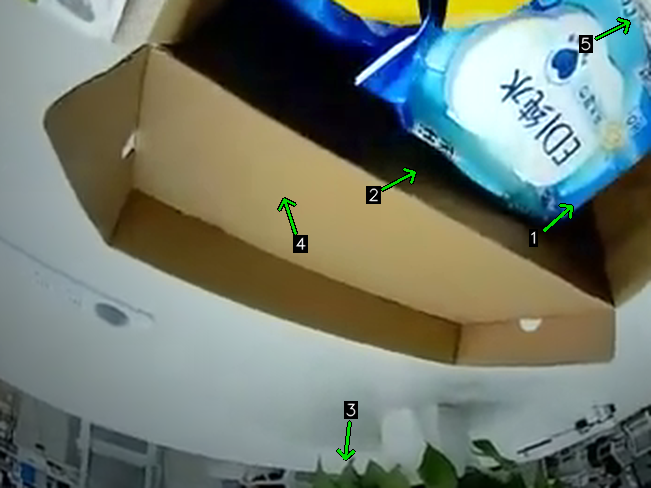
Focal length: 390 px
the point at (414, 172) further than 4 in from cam Yes.
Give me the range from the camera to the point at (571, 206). About 7.6 in.
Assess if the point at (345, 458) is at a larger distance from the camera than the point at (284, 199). Yes.
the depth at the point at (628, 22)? About 4.4 in.
